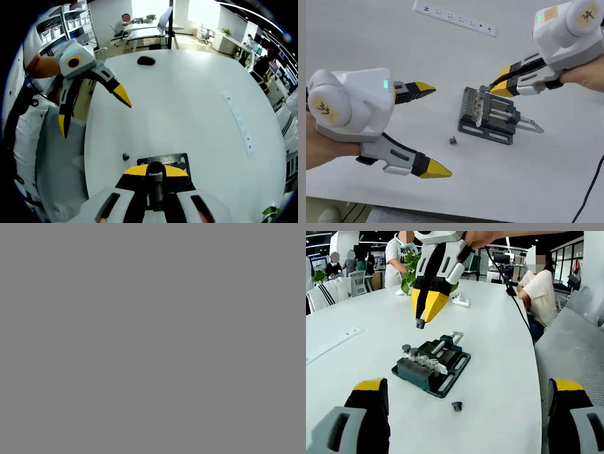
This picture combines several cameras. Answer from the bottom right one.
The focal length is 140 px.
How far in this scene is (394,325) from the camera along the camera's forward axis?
0.498 metres

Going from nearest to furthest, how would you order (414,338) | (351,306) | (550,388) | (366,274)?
(550,388) < (414,338) < (351,306) < (366,274)

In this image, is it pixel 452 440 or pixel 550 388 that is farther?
pixel 452 440

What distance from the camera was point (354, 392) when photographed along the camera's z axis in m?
0.073

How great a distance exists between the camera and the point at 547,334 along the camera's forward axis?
0.361 metres

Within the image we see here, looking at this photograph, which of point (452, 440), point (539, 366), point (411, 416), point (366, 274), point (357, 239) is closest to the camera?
point (452, 440)

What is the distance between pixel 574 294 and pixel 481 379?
142.3cm

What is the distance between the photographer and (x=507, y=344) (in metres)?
0.419

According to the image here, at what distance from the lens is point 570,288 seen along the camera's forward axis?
1.815 metres

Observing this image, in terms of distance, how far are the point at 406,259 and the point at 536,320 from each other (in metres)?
1.099

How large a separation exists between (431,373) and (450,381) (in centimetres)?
5.4

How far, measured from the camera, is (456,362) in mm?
339

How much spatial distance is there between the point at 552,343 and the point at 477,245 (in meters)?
0.319

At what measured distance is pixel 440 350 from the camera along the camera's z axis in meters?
0.329

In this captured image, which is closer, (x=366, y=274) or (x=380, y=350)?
(x=380, y=350)

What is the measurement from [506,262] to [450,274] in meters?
4.283

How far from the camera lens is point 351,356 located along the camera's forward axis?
31.8 centimetres

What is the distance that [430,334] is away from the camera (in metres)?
0.456

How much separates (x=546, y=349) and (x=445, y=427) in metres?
0.330

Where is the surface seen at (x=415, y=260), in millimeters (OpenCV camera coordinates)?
(-214, -415, 623)

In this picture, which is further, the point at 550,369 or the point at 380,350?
the point at 380,350

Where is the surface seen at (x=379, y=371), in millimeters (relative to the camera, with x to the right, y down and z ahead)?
(-174, 73, 292)

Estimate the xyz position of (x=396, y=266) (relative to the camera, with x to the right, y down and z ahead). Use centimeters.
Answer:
(-63.6, -76.4, 122.9)
